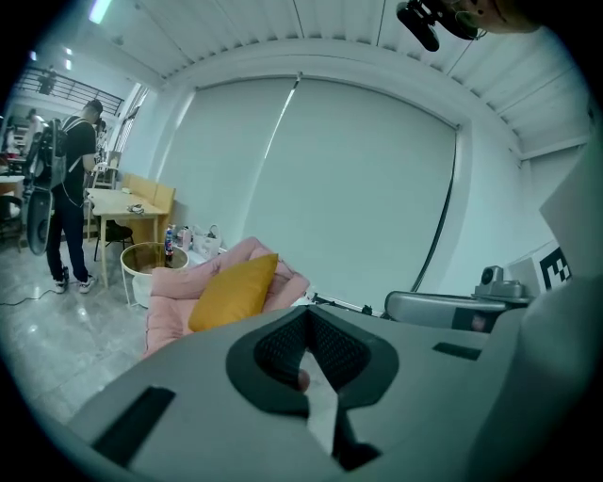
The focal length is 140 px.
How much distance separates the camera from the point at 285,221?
3.888ft

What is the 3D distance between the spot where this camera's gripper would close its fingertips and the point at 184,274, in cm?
91.4

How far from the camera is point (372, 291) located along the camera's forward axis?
1134mm

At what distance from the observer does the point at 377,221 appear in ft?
3.510

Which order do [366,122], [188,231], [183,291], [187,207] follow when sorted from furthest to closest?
[187,207] > [188,231] > [366,122] > [183,291]

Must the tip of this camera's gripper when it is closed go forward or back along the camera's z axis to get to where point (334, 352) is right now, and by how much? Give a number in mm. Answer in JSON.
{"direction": "back", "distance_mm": 36}

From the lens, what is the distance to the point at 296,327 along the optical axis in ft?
0.300

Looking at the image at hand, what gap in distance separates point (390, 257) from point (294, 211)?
0.894m

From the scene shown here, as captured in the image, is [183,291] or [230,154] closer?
[183,291]

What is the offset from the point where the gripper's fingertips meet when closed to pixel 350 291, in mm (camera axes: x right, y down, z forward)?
(401, 397, 1056)

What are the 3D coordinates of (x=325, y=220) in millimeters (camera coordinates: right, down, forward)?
(182, -153, 1133)

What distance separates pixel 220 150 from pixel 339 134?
3.911 ft

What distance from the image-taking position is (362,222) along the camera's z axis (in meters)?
1.090

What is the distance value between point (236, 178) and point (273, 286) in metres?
1.108

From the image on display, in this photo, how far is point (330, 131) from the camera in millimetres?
1043

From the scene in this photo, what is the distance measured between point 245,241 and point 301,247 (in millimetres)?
456

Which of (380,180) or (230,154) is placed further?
(230,154)

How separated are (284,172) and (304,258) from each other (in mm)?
753

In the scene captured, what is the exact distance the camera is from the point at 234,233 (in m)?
1.320

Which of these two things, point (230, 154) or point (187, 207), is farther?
point (187, 207)

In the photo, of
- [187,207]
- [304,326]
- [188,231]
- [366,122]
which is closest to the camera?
[304,326]

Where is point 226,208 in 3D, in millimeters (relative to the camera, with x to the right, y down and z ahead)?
(-749, -307, 1289)

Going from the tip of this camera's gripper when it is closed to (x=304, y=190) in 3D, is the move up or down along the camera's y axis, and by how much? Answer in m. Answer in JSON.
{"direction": "up", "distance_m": 0.456}

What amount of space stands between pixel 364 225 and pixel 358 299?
0.653m

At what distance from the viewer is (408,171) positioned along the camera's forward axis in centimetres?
97.5

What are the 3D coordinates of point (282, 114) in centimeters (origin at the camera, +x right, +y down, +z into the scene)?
(-19.6, -119.0, 108.7)

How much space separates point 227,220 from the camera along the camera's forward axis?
4.289 feet
